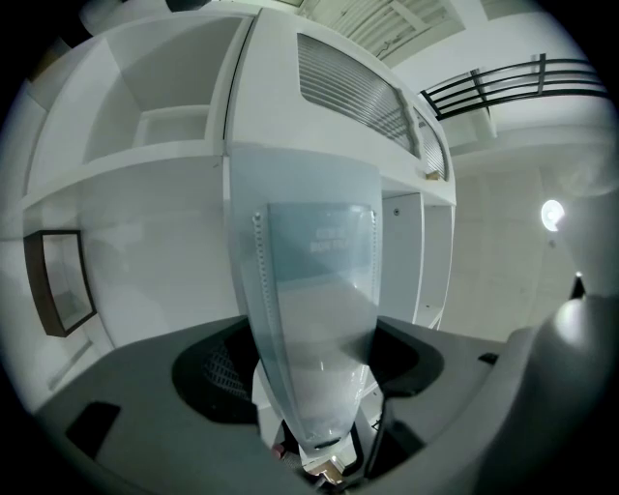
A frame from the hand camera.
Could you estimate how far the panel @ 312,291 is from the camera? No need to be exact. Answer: It's roughly 8 centimeters from the lens.
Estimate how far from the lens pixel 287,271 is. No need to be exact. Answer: The camera is 7 centimeters from pixel 287,271.
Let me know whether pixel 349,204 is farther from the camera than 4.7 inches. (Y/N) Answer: N
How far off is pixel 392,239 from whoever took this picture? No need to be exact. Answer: Looks like 31 centimeters.
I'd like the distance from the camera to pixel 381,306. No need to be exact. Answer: It's 34 centimeters away.
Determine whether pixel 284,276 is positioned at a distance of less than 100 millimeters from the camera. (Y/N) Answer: Y
